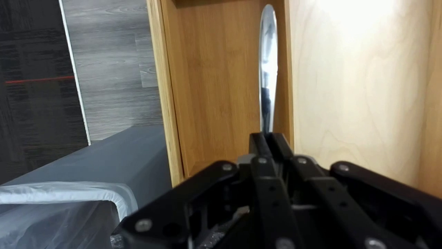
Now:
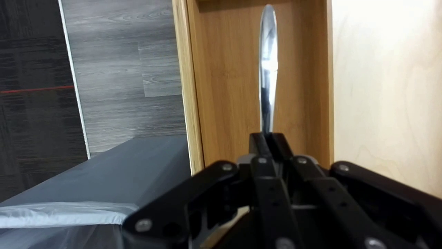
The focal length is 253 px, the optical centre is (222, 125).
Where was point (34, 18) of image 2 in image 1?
[35, 10]
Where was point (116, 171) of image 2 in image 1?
[112, 156]
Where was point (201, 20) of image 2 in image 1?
[177, 15]
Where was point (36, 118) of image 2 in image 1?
[39, 108]
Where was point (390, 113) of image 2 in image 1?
[352, 100]
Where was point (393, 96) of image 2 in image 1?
[354, 84]
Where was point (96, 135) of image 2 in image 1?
[96, 123]
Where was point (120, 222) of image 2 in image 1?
[110, 199]
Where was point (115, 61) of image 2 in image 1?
[113, 52]
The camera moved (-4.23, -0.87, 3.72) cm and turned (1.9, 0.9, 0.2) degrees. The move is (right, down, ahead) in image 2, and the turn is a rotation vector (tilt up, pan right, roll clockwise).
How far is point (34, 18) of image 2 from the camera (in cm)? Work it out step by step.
Match in image 1: (35, 10)
Lens distortion: small
With the camera's turn undone = (35, 10) rotated by (-1.9, -0.9, -0.2) degrees = (31, 19)
Parallax in x = 31 - 34 = -3 px, too small to triangulate
Estimated depth ≈ 106.1 cm
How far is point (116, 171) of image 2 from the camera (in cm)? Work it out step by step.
Match in image 1: (112, 156)
Lens distortion: small
With the camera's turn undone = (112, 156) rotated by (-1.9, -0.9, -0.2) degrees = (107, 165)
Parallax in x = 107 - 116 = -9 px, too small to triangulate
Estimated depth ≈ 67.2 cm
